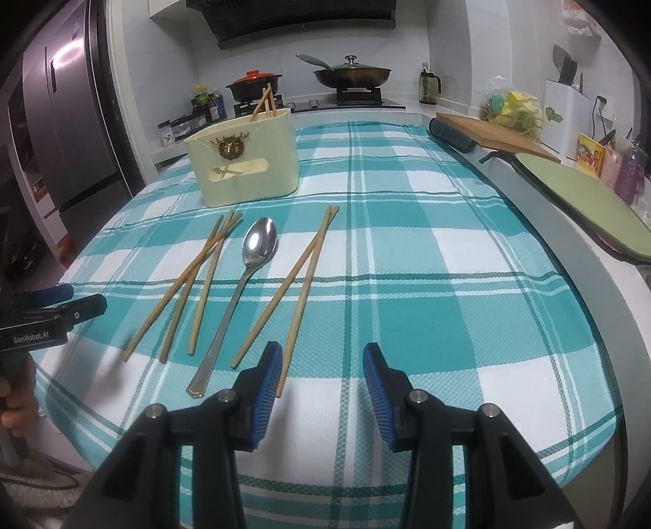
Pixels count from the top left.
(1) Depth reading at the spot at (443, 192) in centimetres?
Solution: 33.0 cm
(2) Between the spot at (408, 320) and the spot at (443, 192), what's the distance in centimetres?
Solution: 24.8 cm
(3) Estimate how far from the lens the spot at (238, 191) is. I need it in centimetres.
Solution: 35.2 cm
